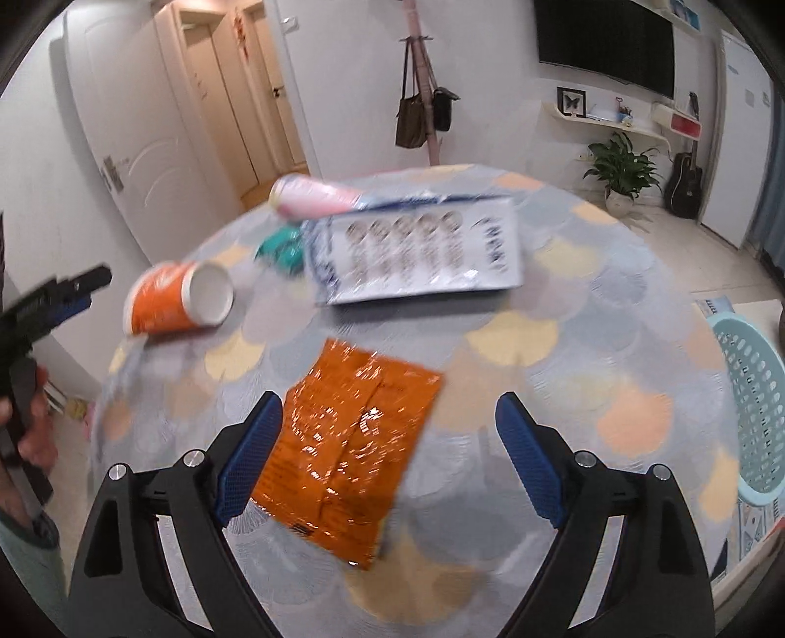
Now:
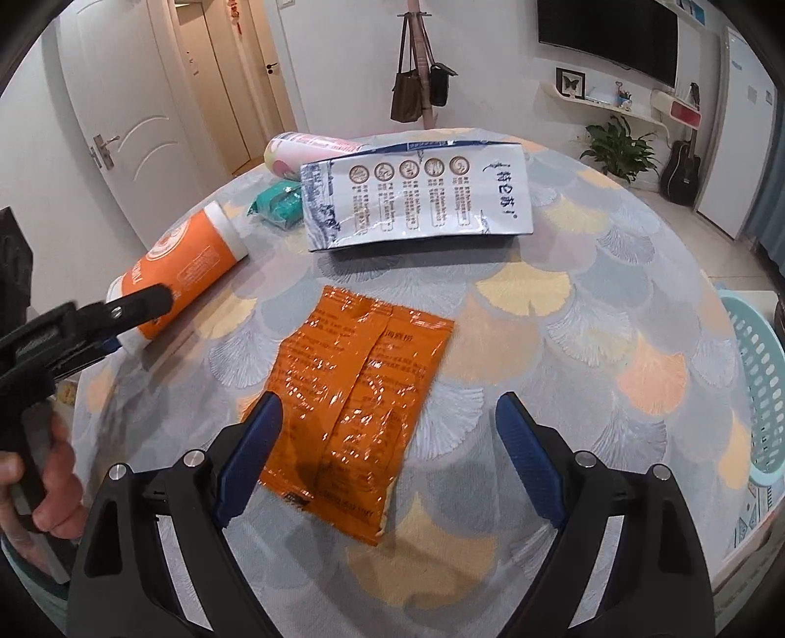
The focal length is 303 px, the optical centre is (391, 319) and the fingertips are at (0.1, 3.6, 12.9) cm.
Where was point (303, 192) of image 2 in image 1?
[305, 248]
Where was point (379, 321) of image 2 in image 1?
[376, 373]
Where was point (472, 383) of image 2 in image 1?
[459, 431]
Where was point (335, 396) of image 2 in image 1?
[335, 441]
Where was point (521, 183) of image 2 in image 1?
[510, 236]
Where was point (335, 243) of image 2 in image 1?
[336, 299]
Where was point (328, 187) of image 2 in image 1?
[328, 245]
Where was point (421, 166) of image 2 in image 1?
[415, 223]
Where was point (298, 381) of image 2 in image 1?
[302, 427]
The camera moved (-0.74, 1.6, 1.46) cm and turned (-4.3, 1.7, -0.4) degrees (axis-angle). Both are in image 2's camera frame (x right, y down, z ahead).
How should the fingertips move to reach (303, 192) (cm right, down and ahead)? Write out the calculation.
Match in image 1: (305, 248)
Lens distortion: too large to triangulate
Depth ≈ 15.7 cm
Right of the camera ≈ -5.1 cm
Down from the camera ≈ -7.2 cm
Offset = (right, down, depth) − fingertips = (-5.1, -7.2, 15.7) − (0.1, 3.6, 12.9) = (-5.2, -10.8, 2.8) cm
Is that point where the fingertips would close? no
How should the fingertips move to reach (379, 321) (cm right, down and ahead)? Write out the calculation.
Match in image 1: (376, 373)
Lens distortion: small
With the camera's turn undone = (376, 373) rotated by (4.3, -1.7, 0.4) degrees = (367, 350)
Parallax in y = 350 − 321 = 29 px
Pixels from centre = 350 − 319 = 31 px
Depth = (focal length × move down − pixels from centre × move ahead) ÷ parallax = (303 × 1.6 − 31 × 1.46) ÷ 29 = (484.8 − 45.26) ÷ 29 = 439.54 ÷ 29 = 15.2 cm
Right of the camera = (x − centre x) × depth ÷ focal length = (379 − 391) × 15.2 ÷ 303 = -0.6 cm
Down from the camera = (y − centre y) × depth ÷ focal length = (321 − 319) × 15.2 ÷ 303 = 0.1 cm
Offset = (right, down, depth) − fingertips = (-0.6, 0.1, 15.2) − (0.1, 3.6, 12.9) = (-0.7, -3.5, 2.3) cm
Is that point where the fingertips would close? no
